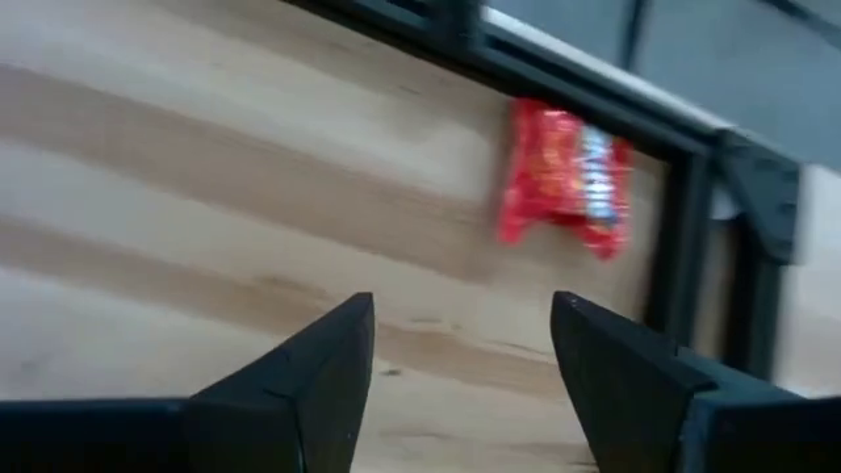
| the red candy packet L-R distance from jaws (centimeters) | right by 5.8 |
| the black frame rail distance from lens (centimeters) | 19.6 |
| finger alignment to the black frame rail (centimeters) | left by 0.6, up by 7.6 |
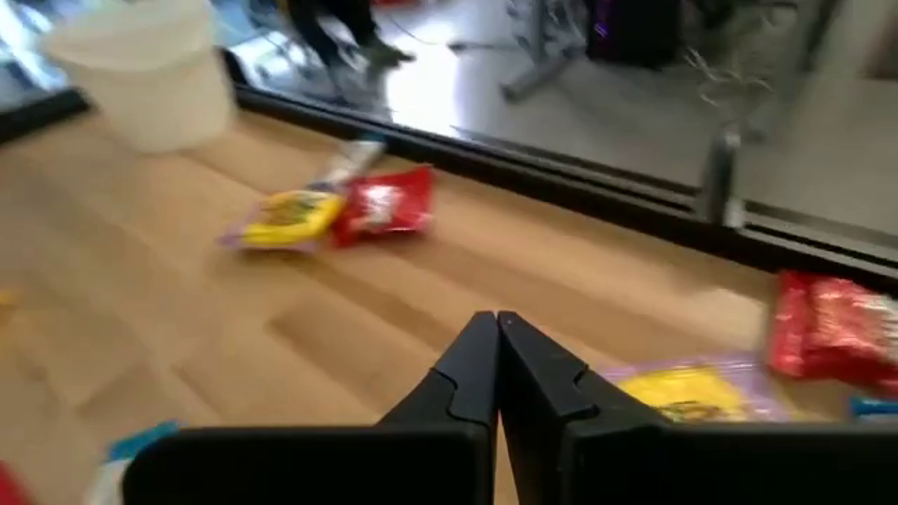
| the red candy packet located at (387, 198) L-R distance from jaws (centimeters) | left by 6.3 |
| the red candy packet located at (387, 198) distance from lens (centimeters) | 33.5 |
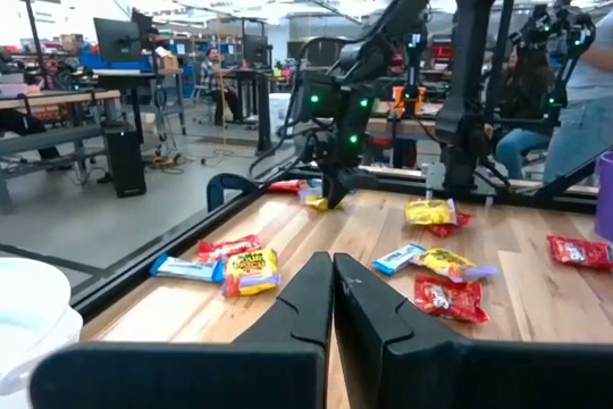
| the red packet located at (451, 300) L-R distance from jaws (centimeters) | right by 14.7 |
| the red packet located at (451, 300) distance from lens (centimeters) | 38.5 |
